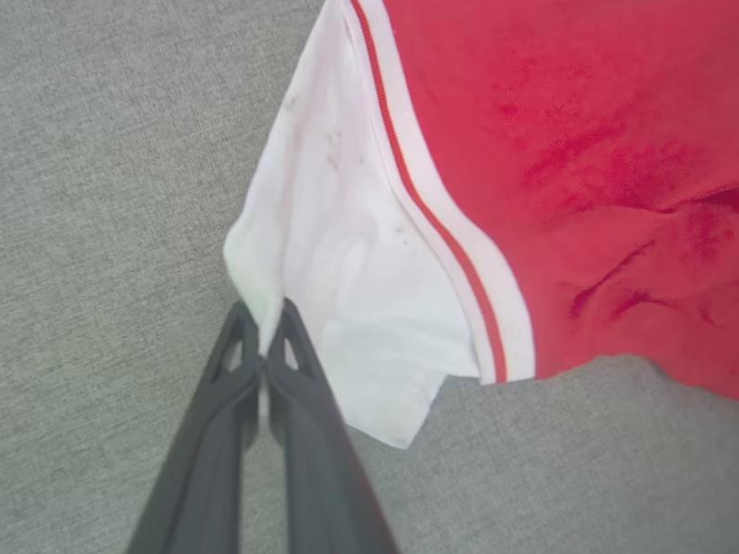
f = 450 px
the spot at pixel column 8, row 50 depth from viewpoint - 0.150m
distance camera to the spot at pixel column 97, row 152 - 0.151m
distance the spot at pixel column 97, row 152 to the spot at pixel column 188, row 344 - 0.080m
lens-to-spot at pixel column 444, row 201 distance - 0.180m
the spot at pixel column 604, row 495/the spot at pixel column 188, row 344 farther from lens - The spot at pixel column 604, row 495
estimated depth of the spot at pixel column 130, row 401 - 0.141m
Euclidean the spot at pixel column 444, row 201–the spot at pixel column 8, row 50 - 0.183m
